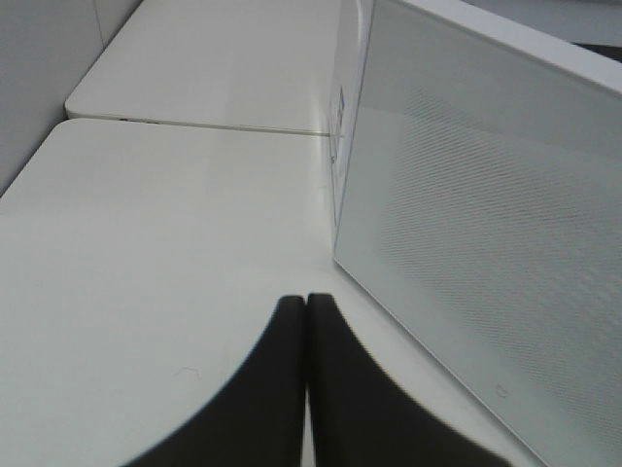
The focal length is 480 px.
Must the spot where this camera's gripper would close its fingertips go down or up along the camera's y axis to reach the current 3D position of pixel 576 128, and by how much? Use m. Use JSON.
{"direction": "up", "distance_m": 0.071}

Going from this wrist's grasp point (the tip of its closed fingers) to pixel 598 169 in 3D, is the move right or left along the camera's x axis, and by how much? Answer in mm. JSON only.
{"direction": "right", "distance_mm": 136}

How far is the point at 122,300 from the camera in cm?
41.4

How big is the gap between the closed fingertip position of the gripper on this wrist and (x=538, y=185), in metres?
0.186

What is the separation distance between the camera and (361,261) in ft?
1.362

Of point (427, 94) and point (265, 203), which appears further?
point (265, 203)

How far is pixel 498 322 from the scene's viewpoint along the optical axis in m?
0.313

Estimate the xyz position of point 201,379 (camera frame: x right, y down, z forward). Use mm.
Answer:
(-81, 126, 362)

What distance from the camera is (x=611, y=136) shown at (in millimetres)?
218

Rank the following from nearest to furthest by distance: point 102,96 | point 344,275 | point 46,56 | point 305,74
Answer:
point 344,275 < point 46,56 < point 102,96 < point 305,74

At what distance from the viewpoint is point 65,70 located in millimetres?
642

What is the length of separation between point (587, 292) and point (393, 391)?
0.221 m

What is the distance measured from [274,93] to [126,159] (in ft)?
0.805

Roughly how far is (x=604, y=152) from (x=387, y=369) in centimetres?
23.0

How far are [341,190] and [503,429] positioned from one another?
215 millimetres

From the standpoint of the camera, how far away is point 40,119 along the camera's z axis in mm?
583

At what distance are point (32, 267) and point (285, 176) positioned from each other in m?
0.270

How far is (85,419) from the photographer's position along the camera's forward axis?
335mm

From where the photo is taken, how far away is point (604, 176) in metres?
0.227

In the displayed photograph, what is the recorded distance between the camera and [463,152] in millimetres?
286

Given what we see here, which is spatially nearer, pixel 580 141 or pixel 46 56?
pixel 580 141

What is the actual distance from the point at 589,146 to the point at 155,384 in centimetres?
31.9

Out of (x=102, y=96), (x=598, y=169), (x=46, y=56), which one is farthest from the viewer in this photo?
(x=102, y=96)

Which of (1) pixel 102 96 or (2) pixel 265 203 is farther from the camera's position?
(1) pixel 102 96

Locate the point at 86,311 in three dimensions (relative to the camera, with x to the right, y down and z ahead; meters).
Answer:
(-0.185, 0.083, 0.402)

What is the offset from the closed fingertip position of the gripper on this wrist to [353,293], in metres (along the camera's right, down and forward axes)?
(0.040, 0.042, 0.314)

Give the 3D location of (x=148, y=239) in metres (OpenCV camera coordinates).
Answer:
(-0.157, 0.027, 0.470)
